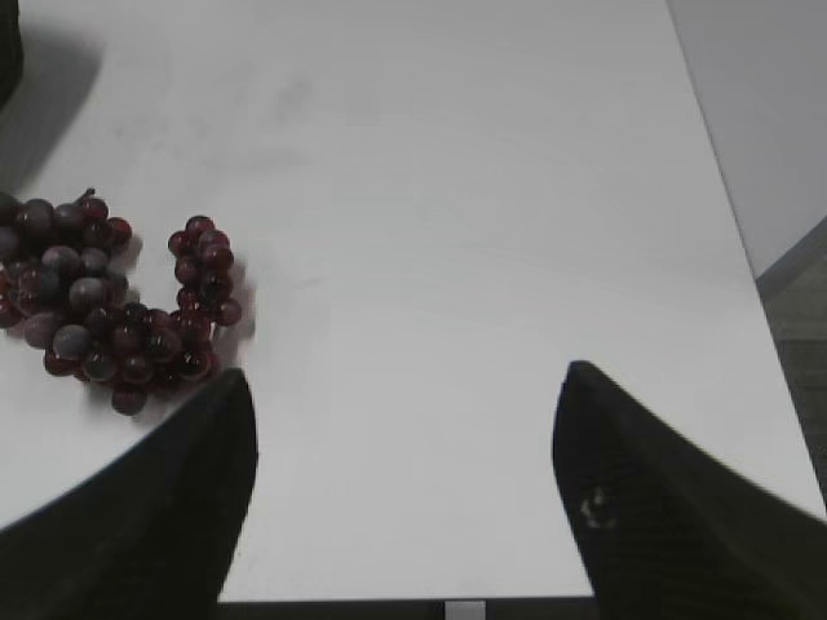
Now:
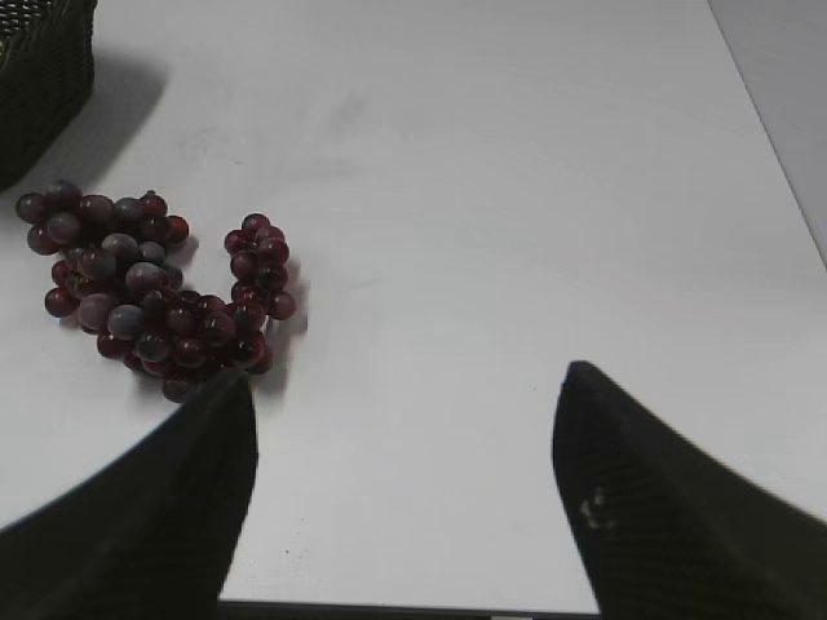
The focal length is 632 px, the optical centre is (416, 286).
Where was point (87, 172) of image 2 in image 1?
[23, 167]
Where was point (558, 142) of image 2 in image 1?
[503, 131]
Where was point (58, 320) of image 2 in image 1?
[5, 331]
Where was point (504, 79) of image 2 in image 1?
[451, 60]
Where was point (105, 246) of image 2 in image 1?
[45, 261]
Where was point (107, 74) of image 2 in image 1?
[38, 53]
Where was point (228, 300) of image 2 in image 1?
[173, 307]
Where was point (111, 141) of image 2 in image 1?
[46, 131]
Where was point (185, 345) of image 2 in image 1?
[132, 362]
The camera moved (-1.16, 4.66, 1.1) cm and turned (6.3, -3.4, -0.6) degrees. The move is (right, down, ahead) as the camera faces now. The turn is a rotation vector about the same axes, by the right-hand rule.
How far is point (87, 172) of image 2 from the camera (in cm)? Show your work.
In image 1: (23, 167)
Lens distortion: small
With the camera's turn undone = (23, 167) rotated by (-6.3, 3.4, 0.6) degrees = (79, 237)
Shift in y = 237 - 172 = 65 px
Pixels from centre = 237 - 286 = -49 px
Depth = (focal length · move down - pixels from centre · move ahead) / shift = (632 · 4.66 - (-49) · 1.1) / 65 = (2945.12 - (-53.9)) / 65 = 2999.02 / 65 = 46.1 cm
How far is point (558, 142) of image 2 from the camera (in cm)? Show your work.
In image 1: (503, 131)
Lens distortion: small
With the camera's turn undone = (503, 131) rotated by (-6.3, 3.4, 0.6) degrees = (541, 203)
Shift in y = 203 - 142 = 61 px
Pixels from centre = 203 - 286 = -83 px
Depth = (focal length · move down - pixels from centre · move ahead) / shift = (632 · 4.66 - (-83) · 1.1) / 61 = (2945.12 - (-91.3)) / 61 = 3036.42 / 61 = 49.8 cm
